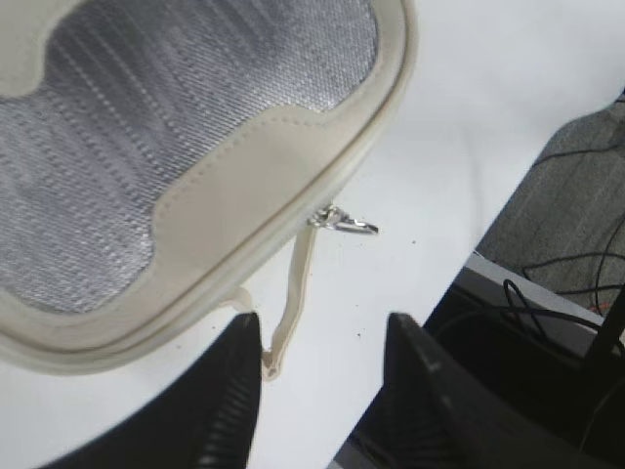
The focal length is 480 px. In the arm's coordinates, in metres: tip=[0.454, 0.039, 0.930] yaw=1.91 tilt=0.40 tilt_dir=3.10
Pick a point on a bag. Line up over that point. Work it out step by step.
Bag: pixel (186, 134)
Spot straight below the gripper: (274, 279)
Gap right in the image ≈ -0.036 m
Gap up in the image ≈ 0.060 m
Image right, in the arm's axes = (cos(yaw), sin(yaw)) = (cos(1.91), sin(1.91)) = (-0.333, 0.943)
Image up, in the arm's axes = (-sin(yaw), cos(yaw)) = (-0.943, -0.333)
Move = gap right × image right + gap up × image up = -0.036 × (-0.333, 0.943) + 0.060 × (-0.943, -0.333) = (-0.045, -0.054) m
New position = tip + move = (0.454, 0.039) + (-0.045, -0.054) = (0.409, -0.015) m
Distance to move = √((-0.045)² + (-0.054)²) = 0.070 m
Already lined up (within 0.02 m)? 0.070 ≥ 0.02, so no
